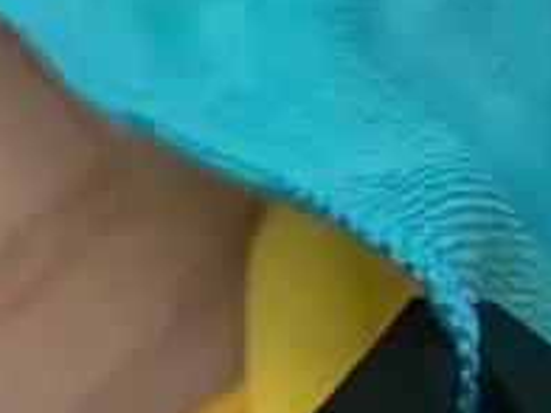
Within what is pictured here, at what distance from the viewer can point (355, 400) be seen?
0.08 metres

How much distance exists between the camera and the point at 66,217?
0.18 meters

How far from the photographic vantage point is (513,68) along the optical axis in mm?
163

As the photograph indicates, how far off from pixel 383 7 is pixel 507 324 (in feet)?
0.28

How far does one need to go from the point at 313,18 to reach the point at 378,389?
99 millimetres

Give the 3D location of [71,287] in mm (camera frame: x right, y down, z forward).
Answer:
(-38, 16, 181)

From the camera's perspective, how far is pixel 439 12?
0.16 m

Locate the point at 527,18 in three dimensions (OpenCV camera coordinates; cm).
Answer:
(4.7, -3.5, 16.6)

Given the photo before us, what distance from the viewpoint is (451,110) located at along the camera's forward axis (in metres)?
0.16

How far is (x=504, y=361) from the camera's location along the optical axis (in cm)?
8.3

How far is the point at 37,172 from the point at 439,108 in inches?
3.00

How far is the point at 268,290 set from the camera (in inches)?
6.98

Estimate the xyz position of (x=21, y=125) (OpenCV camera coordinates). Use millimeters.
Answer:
(-46, -15, 175)

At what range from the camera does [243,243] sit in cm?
18.3

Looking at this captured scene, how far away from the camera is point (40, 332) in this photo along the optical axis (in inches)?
7.16
